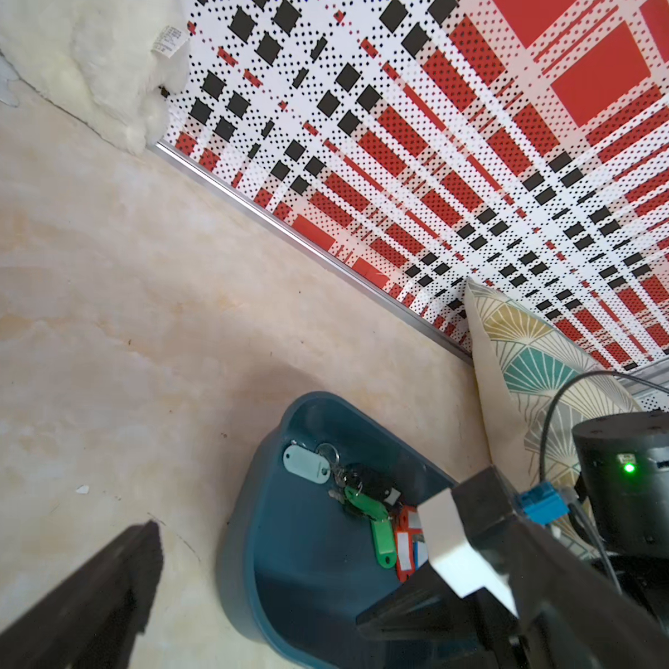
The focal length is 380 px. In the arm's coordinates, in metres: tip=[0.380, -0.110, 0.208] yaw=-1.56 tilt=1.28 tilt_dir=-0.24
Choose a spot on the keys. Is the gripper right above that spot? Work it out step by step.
Keys: at (360, 504)
Where the gripper would land: (107, 618)
Gap right in the picture ~ 0.184 m
Gap up in the picture ~ 0.090 m
Picture right, in the arm's axes = (cos(yaw), sin(yaw)) = (cos(-1.56), sin(-1.56)) = (0.011, -1.000)
Picture up, in the arm's axes = (-sin(yaw), cos(yaw)) = (1.000, 0.011)
Move = gap right * picture right + gap up * picture up = 0.184 * (0.011, -1.000) + 0.090 * (1.000, 0.011) = (0.092, -0.183) m
New position = tip + move = (0.380, -0.110) + (0.092, -0.183) = (0.472, -0.293) m
Distance to move = sqrt(0.092**2 + (-0.183)**2) = 0.205 m
Lined up (within 0.02 m)? 0.205 >= 0.02, so no
